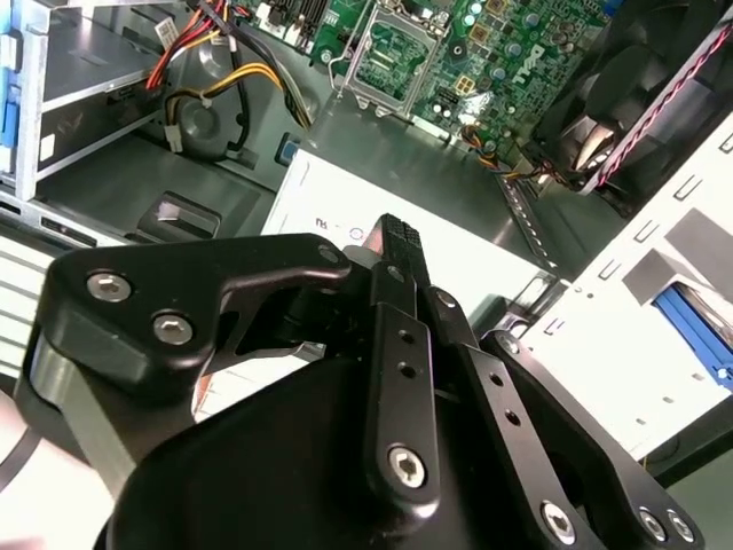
Depth reading at pixel (567, 277)? Report lengths in centimetres.
~21.9 centimetres
Depth reading at pixel (165, 194)? Report lengths in centimetres.
~21.6 centimetres
Depth reading at the disk at (691, 323)? Report lengths in centimetres.
~32.6 centimetres
